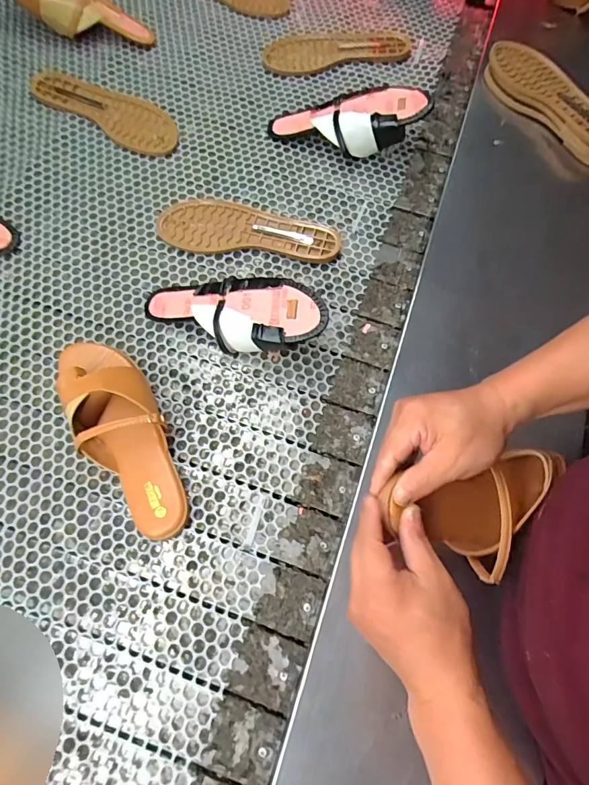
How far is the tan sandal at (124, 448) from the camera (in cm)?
46.5
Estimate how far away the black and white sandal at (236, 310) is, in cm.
52.5
